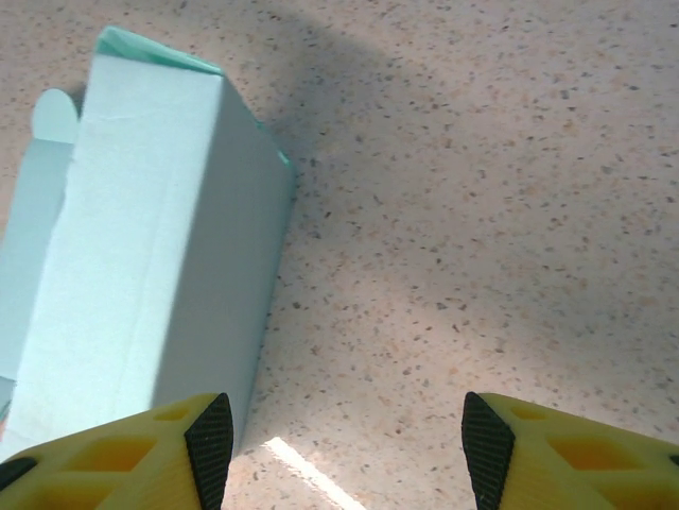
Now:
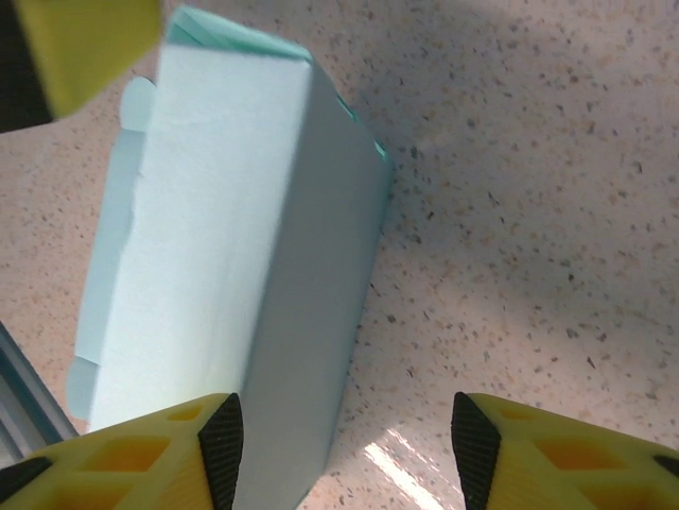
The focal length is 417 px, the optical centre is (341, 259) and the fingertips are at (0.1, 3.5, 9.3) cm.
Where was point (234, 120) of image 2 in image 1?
[158, 117]
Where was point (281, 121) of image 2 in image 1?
[198, 121]
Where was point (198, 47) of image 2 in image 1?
[124, 58]
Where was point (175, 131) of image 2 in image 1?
[105, 124]
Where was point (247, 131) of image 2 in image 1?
[168, 126]
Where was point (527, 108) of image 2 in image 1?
[402, 127]
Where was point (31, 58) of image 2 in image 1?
out of view
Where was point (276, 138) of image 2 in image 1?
[191, 133]
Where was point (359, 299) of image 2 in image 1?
[267, 289]
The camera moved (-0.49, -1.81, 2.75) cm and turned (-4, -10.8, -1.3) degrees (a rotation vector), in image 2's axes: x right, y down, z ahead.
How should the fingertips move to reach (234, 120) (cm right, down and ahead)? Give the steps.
Same point in image 1: (158, 117)
Lens distortion: small
Corrected for the turn = (158, 117) rotated by (4, 10.8, 1.3) degrees = (246, 90)
Disparity in y = 90 - 120 = -30 px
Pixels from centre = 90 - 259 = -169 px
Depth = (focal length * move down - pixels from centre * move ahead) / disparity = (417 * (-1.81) - (-169) * 2.75) / (-30) = (-754.77 - (-464.75)) / (-30) = -290.02 / (-30) = 9.7 cm
Right of the camera = (x - centre x) * depth / focal length = (234 - 341) * 9.7 / 417 = -2.5 cm
Down from the camera = (y - centre y) * depth / focal length = (120 - 259) * 9.7 / 417 = -3.2 cm
From the fingertips = (right, down, depth) - fingertips = (-2.5, -3.2, 9.7) - (0.1, 3.5, 9.3) = (-2.6, -6.7, 0.4) cm
Is that point where the fingertips would close? no
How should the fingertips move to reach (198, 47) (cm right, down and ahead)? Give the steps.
Same point in image 1: (124, 58)
Lens distortion: small, but the shift is too small to rely on once the turn is undone
Depth: about 9.8 cm
Right of the camera = (x - centre x) * depth / focal length = (198 - 341) * 9.8 / 417 = -3.4 cm
Down from the camera = (y - centre y) * depth / focal length = (47 - 259) * 9.8 / 417 = -5.0 cm
From the fingertips = (right, down, depth) - fingertips = (-3.4, -5.0, 9.8) - (0.1, 3.5, 9.3) = (-3.5, -8.5, 0.5) cm
Is that point where the fingertips would close? no
